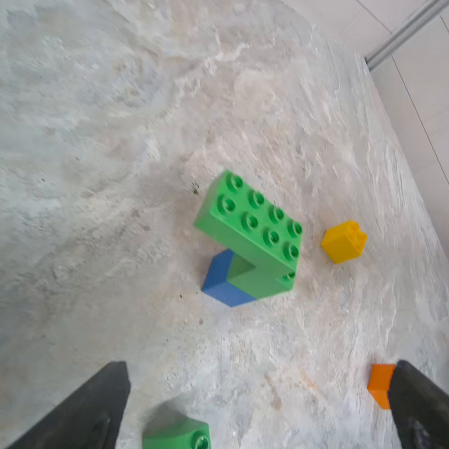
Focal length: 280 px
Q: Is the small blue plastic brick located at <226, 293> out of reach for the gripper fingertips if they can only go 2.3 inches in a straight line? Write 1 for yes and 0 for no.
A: 1
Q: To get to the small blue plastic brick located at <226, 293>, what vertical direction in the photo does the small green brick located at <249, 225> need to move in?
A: down
